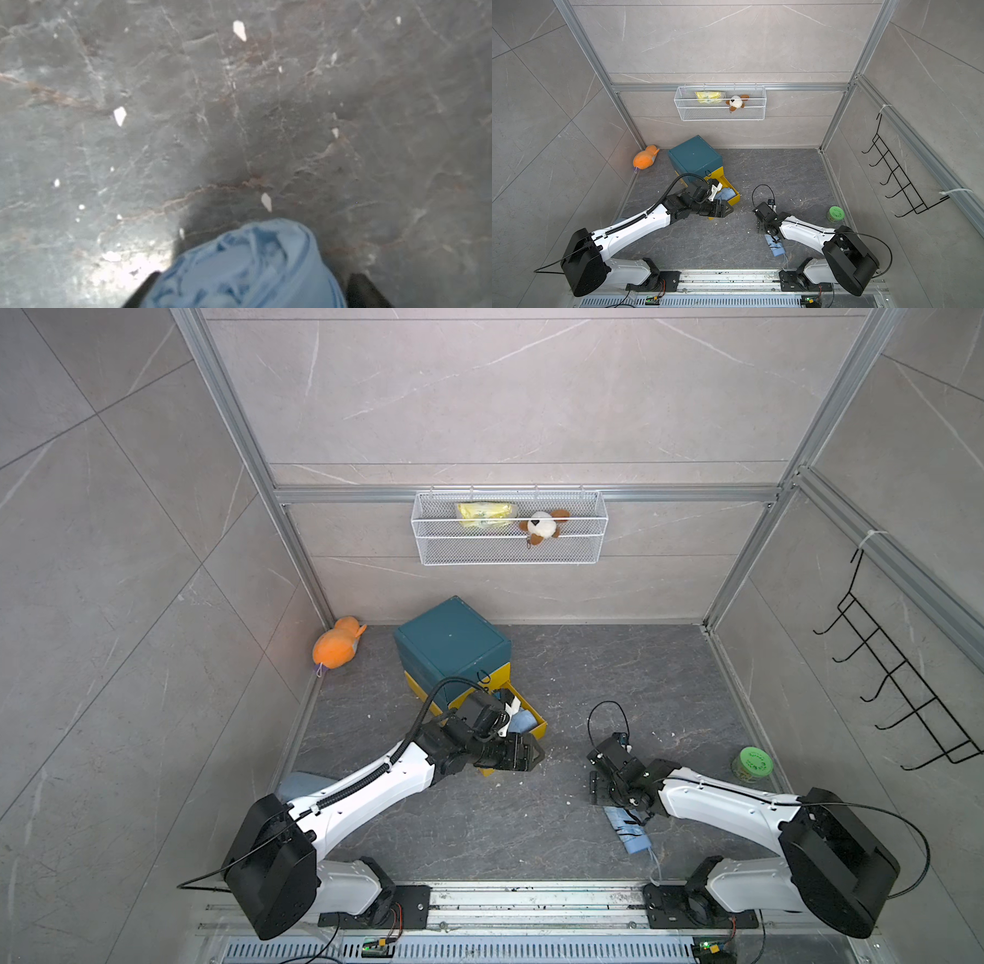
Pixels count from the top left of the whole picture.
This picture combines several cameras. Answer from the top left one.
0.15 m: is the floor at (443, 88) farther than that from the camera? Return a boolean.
false
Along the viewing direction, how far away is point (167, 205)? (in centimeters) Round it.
about 11 cm
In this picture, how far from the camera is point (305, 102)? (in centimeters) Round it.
about 10 cm
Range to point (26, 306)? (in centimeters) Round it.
about 12 cm
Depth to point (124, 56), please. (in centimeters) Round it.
about 10 cm
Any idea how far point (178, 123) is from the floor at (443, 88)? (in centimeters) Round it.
about 9 cm
